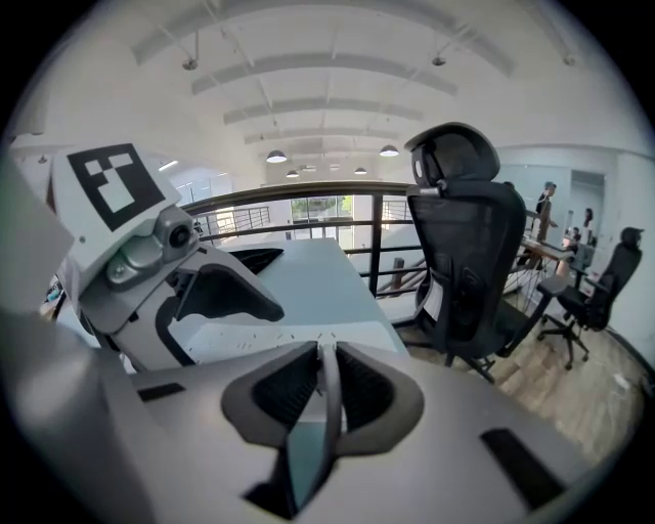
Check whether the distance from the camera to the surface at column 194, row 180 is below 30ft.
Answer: yep
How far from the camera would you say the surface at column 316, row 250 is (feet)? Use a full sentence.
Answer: The distance from the camera to the surface at column 316, row 250 is 1.7ft.
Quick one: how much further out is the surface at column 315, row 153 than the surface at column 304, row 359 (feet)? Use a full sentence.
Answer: The surface at column 315, row 153 is more remote from the camera than the surface at column 304, row 359 by 15.8ft.
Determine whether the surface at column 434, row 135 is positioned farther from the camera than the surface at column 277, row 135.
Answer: nope
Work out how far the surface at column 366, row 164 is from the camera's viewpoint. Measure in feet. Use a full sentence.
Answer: The estimated depth of the surface at column 366, row 164 from the camera is 17.7ft.
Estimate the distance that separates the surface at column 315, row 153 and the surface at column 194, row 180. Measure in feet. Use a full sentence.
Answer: distance from the surface at column 315, row 153 to the surface at column 194, row 180 is roughly 14.0ft
